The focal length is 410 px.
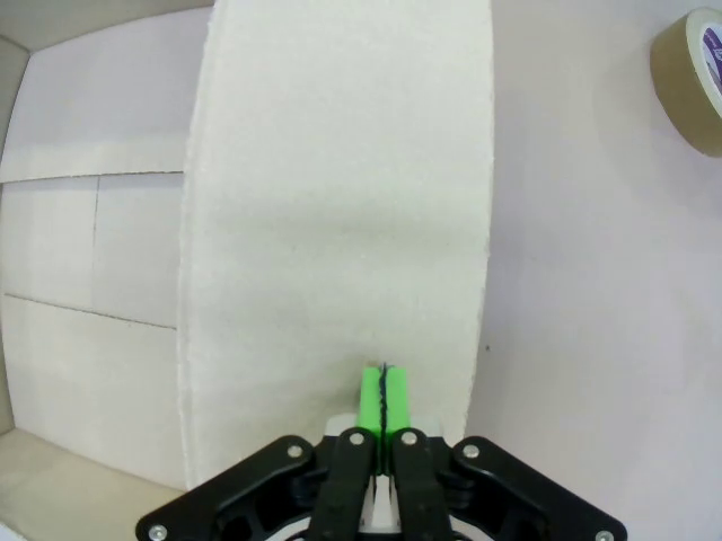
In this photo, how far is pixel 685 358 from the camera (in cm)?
22.5

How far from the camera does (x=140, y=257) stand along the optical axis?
0.771ft

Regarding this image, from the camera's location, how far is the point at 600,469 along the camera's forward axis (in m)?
0.233

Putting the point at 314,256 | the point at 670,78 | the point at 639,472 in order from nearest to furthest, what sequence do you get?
the point at 314,256 → the point at 670,78 → the point at 639,472

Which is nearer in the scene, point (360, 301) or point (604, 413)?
point (360, 301)

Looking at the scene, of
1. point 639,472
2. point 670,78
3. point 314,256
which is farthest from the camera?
point 639,472

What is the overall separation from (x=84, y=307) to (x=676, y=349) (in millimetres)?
427

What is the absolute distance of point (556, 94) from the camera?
217mm

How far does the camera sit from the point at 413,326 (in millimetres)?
146

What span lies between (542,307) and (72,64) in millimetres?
387

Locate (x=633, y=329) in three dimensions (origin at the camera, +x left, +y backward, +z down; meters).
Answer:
(-0.182, -0.225, 0.032)

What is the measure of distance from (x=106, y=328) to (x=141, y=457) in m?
0.098

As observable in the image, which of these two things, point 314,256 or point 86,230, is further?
point 86,230

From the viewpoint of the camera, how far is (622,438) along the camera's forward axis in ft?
0.758

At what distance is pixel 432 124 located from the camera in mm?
141

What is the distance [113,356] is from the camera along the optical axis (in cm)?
24.0

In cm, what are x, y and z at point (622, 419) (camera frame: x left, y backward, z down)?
(-18.4, -23.0, 9.8)

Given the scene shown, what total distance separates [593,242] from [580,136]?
0.068m

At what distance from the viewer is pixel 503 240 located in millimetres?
226

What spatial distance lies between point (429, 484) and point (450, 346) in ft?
0.228

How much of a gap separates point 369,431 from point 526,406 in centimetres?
16.5

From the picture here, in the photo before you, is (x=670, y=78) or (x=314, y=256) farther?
(x=670, y=78)

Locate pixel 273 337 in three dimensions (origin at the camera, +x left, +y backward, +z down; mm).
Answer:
(32, -145, 21)
